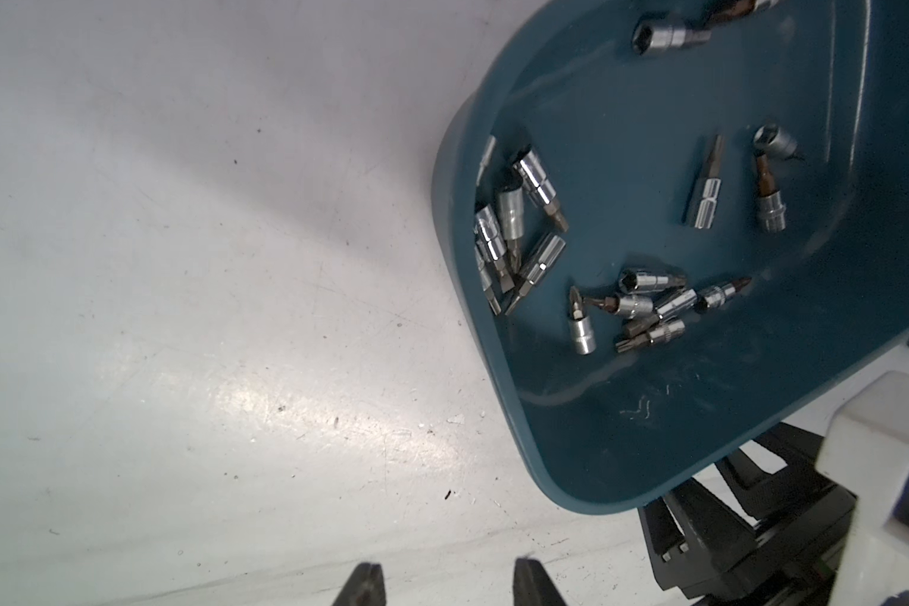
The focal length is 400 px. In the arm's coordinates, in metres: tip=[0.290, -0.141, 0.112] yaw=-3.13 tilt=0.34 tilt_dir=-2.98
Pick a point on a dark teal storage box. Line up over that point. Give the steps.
Dark teal storage box: pixel (864, 69)
Where the gripper would land: (352, 378)
Gap right in the picture ≈ 0.249 m
Gap up in the picture ≈ 0.120 m
Picture right, in the arm's axes = (cos(yaw), sin(yaw)) = (cos(-3.13), sin(-3.13)) = (-1.000, -0.012)
Picture up, in the arm's axes = (-sin(yaw), cos(yaw)) = (0.012, -1.000)
Move = gap right × picture right + gap up × picture up = 0.249 × (-1.000, -0.012) + 0.120 × (0.012, -1.000) = (-0.248, -0.123) m
Goal = tip + move = (0.290, -0.141) + (-0.248, -0.123) = (0.042, -0.264) m
Length of the move = √((-0.248)² + (-0.123)²) = 0.277 m
Lined up to begin with (within 0.02 m)? 0.277 ≥ 0.02, so no
